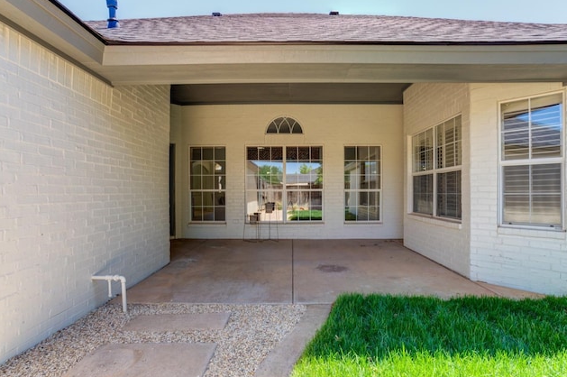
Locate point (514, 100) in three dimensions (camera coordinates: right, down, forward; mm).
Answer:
(3695, -1406, 4356)

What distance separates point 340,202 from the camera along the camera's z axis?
8.45m

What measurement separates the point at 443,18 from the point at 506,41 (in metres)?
4.23

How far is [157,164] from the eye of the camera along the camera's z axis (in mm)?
5394

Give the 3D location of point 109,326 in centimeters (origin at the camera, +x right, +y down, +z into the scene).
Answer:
(-202, 160, 321)

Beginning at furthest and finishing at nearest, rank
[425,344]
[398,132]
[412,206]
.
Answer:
[398,132], [412,206], [425,344]

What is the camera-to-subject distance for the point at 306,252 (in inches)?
266

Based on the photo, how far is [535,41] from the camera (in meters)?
3.40

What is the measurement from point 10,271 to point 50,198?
2.59 feet

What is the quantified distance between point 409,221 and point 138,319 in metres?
6.34

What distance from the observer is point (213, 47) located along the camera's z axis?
3.43 metres

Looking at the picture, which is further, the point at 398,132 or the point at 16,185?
the point at 398,132

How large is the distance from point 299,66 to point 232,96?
195 inches

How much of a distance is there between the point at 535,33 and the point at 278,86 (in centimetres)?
505

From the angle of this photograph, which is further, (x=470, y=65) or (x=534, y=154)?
(x=534, y=154)

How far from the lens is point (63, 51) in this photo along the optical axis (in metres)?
3.12

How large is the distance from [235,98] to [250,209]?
340cm

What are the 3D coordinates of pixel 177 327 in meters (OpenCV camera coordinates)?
(-1.21, 1.59, 3.15)

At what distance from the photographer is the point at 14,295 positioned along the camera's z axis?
101 inches

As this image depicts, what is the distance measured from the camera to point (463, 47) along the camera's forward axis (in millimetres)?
3440

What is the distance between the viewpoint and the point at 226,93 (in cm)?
792

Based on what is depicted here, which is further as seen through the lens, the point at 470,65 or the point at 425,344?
the point at 470,65

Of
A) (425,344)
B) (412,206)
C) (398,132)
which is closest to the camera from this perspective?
(425,344)
